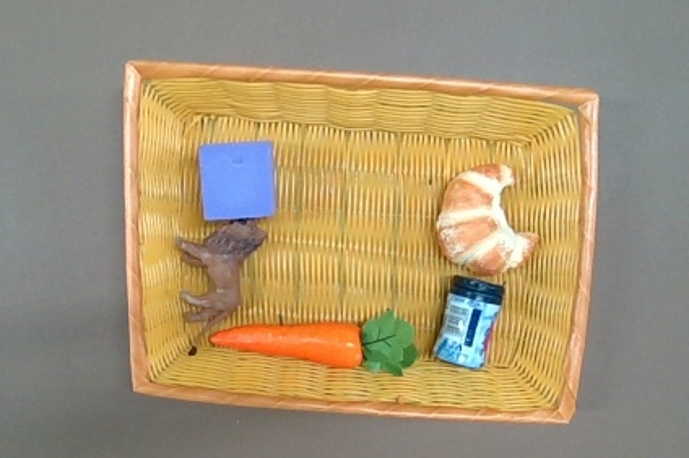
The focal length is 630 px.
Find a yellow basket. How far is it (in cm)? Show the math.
Location: (369, 148)
Endpoints: (126, 229), (591, 257)
Apparent size = √((591 - 126)² + (257 - 229)²) = 466 px
True size ≈ 39.0 cm
Depth = focal length · true size / apparent size = 630 · 39.0 / 466 = 52.7 cm
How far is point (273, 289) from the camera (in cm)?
58.8
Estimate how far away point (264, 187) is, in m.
0.518
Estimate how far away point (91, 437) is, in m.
0.605
